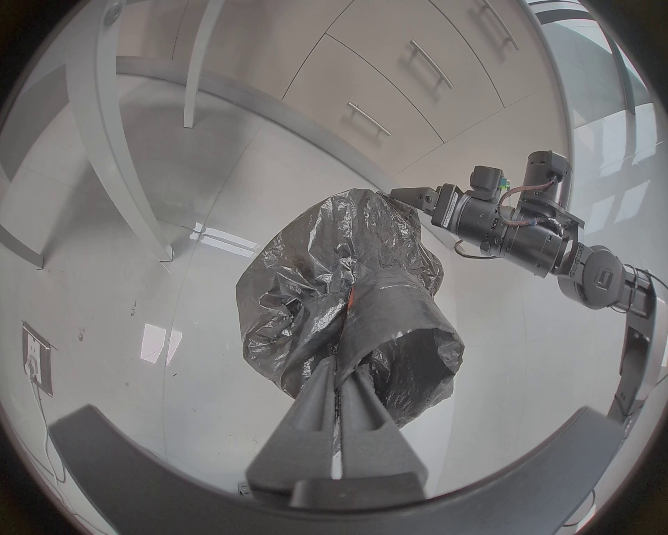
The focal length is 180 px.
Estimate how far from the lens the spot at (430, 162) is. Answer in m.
0.517

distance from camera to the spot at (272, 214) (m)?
0.423

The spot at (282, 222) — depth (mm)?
434

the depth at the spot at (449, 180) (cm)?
56.5

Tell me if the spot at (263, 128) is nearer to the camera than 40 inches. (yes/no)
yes

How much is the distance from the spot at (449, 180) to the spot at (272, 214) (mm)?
637

